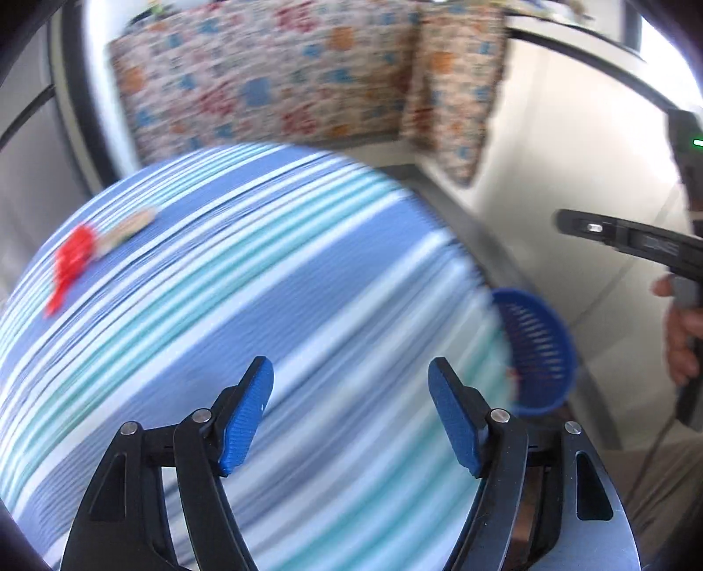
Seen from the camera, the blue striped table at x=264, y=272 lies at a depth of 0.206 m.
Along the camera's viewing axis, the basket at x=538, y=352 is 0.432 m out.
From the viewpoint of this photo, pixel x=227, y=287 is 0.194 m away.
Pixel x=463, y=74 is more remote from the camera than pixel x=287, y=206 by 0.278 m.
